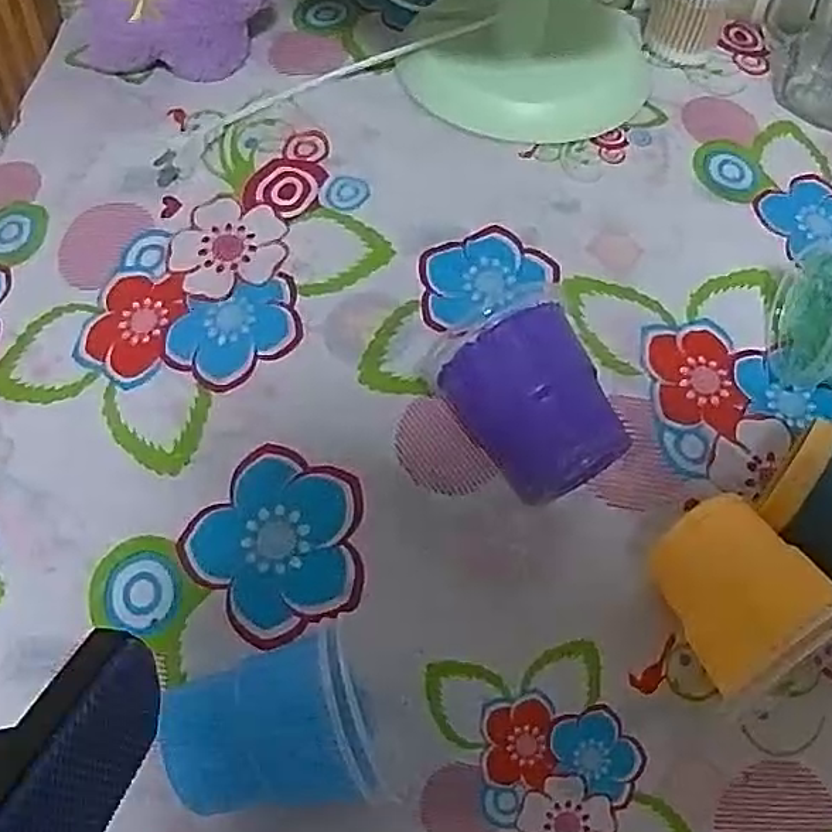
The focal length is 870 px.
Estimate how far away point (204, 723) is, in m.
0.285
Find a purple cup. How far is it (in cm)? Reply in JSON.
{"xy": [532, 398], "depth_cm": 37.2}
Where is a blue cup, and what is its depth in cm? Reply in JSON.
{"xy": [265, 739], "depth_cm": 28.0}
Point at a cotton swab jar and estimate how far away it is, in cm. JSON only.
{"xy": [688, 7], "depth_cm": 56.6}
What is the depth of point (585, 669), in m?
0.366
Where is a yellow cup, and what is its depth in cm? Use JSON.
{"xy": [754, 599], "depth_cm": 32.7}
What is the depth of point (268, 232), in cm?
48.1
